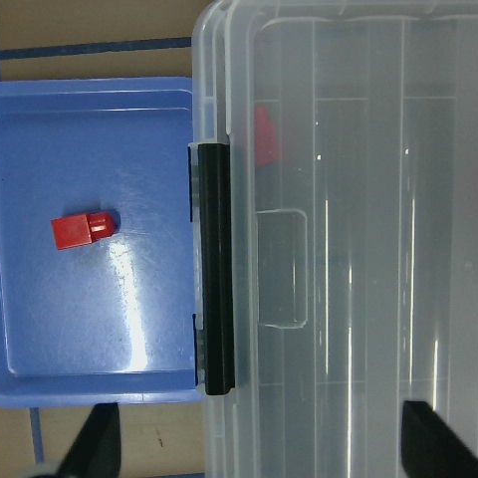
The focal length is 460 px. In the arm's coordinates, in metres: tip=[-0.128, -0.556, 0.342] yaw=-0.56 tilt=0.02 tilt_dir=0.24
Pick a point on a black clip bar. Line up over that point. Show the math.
Black clip bar: at (213, 270)
Going straight down, the gripper lands at: (242, 299)
Offset right in the picture ≈ -0.020 m
Offset up in the picture ≈ 0.021 m
Picture right, in the arm's axes = (cos(yaw), sin(yaw)) = (cos(-0.56), sin(-0.56)) = (0.847, -0.531)
Picture up, in the arm's axes = (-sin(yaw), cos(yaw)) = (0.531, 0.847)
Move = offset right × picture right + offset up × picture up = -0.020 × (0.847, -0.531) + 0.021 × (0.531, 0.847) = (-0.006, 0.028) m
Goal = tip + move = (-0.128, -0.556) + (-0.006, 0.028) = (-0.134, -0.528) m
Length of the move = √((-0.006)² + 0.028²) = 0.029 m
Lined up already (within 0.02 m)? 0.029 ≥ 0.02, so no
